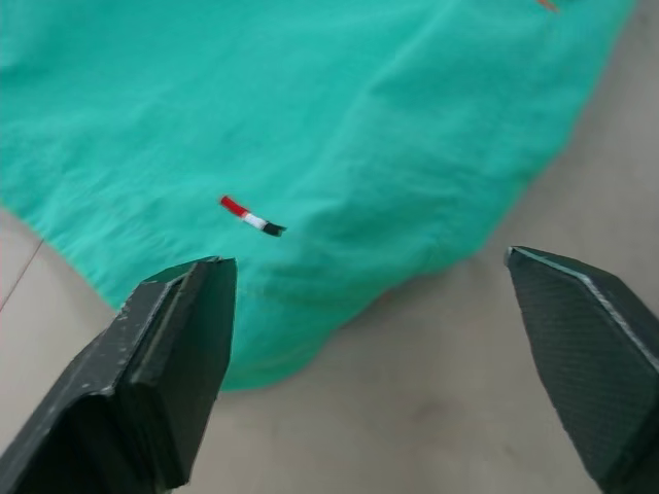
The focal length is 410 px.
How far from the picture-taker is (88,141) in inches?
6.84

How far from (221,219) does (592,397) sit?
112 mm

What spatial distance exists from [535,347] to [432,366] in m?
0.031

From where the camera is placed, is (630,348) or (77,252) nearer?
(630,348)

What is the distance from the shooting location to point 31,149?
17.9cm

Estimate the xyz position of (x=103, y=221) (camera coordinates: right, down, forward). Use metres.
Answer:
(-0.088, -0.009, 0.157)

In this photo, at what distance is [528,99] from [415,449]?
10.4 cm

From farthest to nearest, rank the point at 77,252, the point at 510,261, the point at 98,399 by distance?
the point at 77,252 > the point at 510,261 > the point at 98,399

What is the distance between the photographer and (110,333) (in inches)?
2.44

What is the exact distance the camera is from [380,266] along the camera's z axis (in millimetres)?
111

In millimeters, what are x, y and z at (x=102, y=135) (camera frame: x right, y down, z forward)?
(-97, -47, 173)

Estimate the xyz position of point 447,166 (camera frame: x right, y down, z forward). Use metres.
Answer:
(0.032, -0.022, 0.111)

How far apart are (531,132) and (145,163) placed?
14.0cm

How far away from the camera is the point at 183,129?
0.536ft

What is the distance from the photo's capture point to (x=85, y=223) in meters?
0.160

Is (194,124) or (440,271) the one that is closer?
(440,271)

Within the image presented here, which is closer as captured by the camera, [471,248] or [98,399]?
[98,399]

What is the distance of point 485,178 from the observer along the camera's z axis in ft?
0.365

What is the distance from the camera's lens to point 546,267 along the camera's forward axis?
0.084 m

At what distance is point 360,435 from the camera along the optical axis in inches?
4.43

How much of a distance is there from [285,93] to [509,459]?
0.137 metres

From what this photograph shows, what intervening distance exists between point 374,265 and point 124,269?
9.3 cm

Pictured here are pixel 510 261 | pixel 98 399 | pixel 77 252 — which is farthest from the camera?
pixel 77 252
